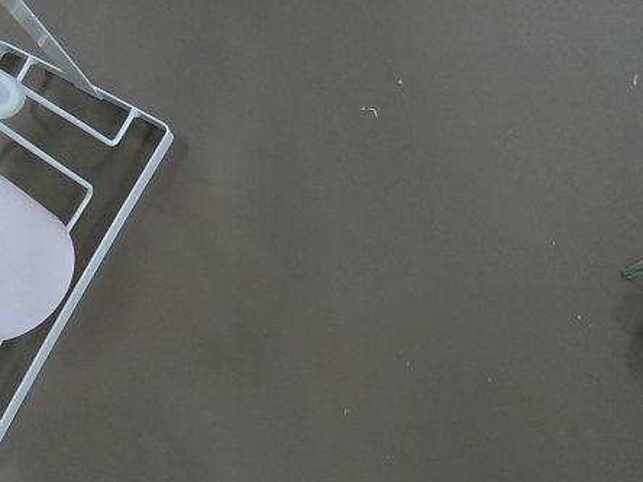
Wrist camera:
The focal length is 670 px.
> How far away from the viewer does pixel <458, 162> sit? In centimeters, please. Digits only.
42.5
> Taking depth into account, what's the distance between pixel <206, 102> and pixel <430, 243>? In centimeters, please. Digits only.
16.8
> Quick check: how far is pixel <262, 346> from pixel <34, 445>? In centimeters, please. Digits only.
14.8
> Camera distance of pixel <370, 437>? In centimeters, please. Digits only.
39.4
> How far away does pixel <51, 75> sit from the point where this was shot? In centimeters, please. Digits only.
43.0
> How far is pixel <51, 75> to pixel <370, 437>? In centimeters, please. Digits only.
30.4
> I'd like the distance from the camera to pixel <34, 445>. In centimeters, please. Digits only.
39.0
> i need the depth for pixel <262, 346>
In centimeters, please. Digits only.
40.2
